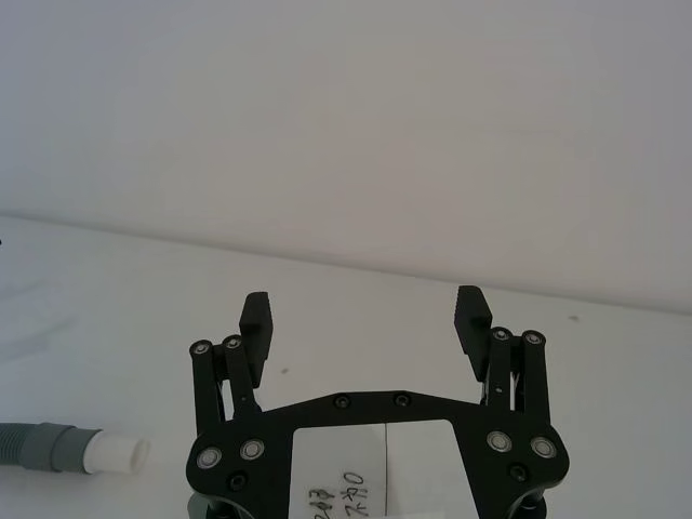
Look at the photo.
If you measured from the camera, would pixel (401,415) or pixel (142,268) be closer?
pixel (401,415)

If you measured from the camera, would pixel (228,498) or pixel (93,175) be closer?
pixel (228,498)

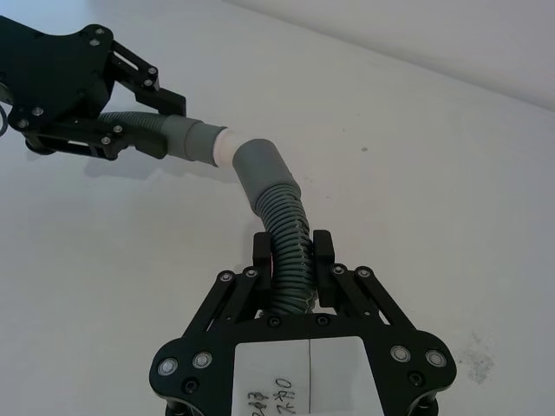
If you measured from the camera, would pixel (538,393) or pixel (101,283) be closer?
pixel (538,393)

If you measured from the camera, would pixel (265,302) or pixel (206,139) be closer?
pixel (265,302)

